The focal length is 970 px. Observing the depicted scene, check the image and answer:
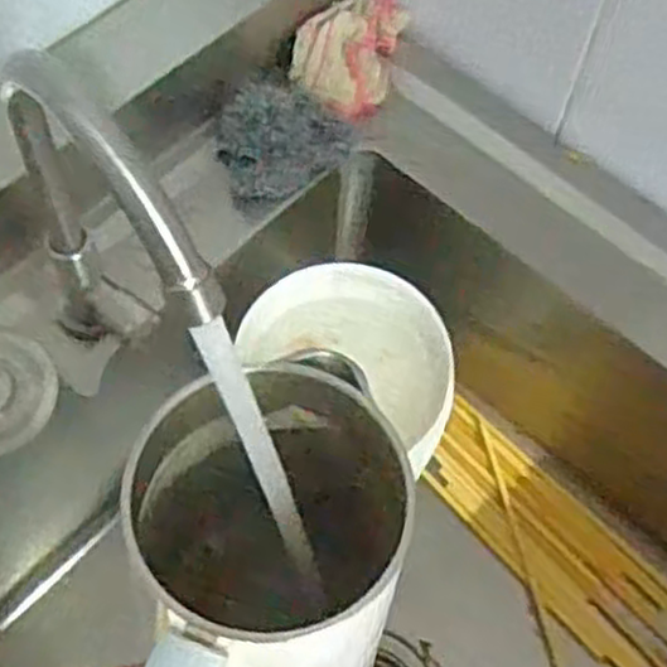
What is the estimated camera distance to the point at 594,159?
2.338ft

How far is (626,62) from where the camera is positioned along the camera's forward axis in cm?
67.7

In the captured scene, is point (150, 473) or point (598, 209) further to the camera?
point (598, 209)

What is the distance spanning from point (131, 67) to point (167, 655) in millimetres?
368

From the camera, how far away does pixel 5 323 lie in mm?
627

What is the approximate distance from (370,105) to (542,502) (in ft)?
1.178

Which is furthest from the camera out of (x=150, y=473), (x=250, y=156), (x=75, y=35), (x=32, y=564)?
(x=32, y=564)

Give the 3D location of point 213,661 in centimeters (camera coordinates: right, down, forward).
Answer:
(-4.8, 13.2, 40.3)

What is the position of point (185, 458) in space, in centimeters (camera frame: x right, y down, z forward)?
(-7.6, 6.4, 50.9)

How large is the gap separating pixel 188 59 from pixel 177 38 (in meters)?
0.016

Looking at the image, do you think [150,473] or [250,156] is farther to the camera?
[250,156]

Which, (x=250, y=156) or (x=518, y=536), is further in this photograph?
(x=518, y=536)

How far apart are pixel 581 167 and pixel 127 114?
13.13 inches

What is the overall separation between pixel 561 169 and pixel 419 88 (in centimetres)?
12.4

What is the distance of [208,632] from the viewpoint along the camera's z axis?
16.25 inches

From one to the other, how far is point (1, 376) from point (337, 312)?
0.761 feet

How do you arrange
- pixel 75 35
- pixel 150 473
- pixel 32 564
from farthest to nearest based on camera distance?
pixel 32 564 > pixel 75 35 > pixel 150 473

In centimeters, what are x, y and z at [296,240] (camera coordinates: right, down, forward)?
(-3.3, -8.6, 88.1)

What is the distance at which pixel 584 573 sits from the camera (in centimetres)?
79.7

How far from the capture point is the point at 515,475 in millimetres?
822

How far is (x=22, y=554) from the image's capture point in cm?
75.5

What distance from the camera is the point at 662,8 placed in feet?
2.152

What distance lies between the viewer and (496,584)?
0.790m
